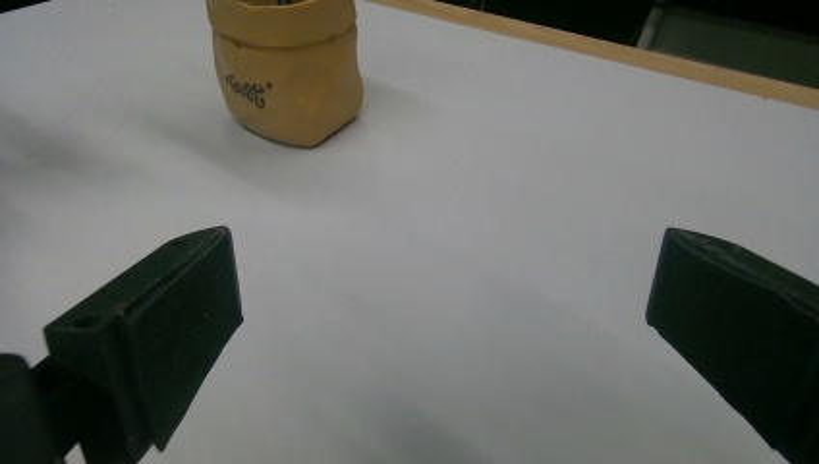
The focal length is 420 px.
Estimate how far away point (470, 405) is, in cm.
14.1
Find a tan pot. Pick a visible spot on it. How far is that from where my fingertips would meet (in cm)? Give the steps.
Where the fingertips would meet: at (441, 256), depth ≈ 11.2 cm
Tan pot: at (284, 57), depth ≈ 20.2 cm
Forward = object depth - fingertip depth = 20.2 - 11.2 = 9.0 cm
Right of the fingertips ≈ -6.9 cm
Down from the fingertips ≈ -9.1 cm
Distance = √(forward² + right² + down²) = √(9.0² + (-6.9)² + (-9.1)²) = 14.5 cm
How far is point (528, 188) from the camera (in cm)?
22.1
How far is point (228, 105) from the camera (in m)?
0.246
